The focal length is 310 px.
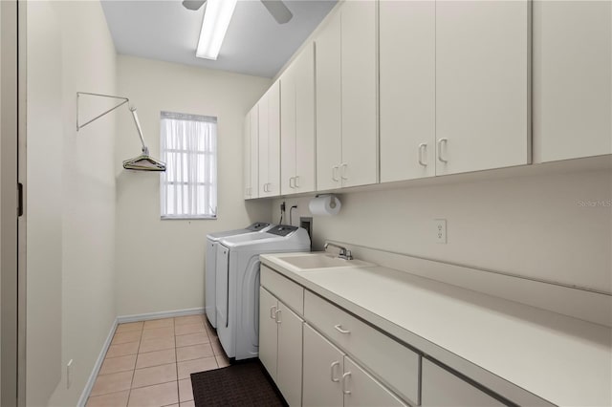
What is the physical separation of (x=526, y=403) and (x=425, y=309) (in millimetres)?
491

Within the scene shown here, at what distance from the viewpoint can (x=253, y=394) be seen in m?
2.03

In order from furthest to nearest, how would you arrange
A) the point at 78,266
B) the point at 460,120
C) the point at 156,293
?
the point at 156,293 > the point at 78,266 > the point at 460,120

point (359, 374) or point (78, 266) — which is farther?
point (78, 266)

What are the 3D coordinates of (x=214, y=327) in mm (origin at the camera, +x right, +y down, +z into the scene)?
(-894, 1212, 3020)

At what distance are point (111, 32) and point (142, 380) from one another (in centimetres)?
300

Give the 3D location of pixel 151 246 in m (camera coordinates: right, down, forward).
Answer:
(-1.71, 0.47, 3.42)

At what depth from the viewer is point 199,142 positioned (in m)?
3.62

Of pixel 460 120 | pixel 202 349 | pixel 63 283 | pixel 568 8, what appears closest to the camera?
pixel 568 8

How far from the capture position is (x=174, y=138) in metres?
3.51

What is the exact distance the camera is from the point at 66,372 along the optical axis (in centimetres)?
158

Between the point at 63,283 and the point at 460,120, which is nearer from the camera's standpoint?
the point at 460,120

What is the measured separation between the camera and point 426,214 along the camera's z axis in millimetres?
1593

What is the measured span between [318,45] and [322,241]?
59.4 inches

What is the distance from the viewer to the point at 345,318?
1.23m

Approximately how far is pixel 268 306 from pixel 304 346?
637 mm

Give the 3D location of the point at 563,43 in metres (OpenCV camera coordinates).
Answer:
(0.65, -0.41, 0.78)

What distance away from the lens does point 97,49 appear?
7.52ft

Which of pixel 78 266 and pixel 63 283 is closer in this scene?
pixel 63 283

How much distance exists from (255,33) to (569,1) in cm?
261

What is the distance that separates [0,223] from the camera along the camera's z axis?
3.07ft

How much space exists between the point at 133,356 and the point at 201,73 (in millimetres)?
3007

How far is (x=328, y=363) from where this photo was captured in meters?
1.35
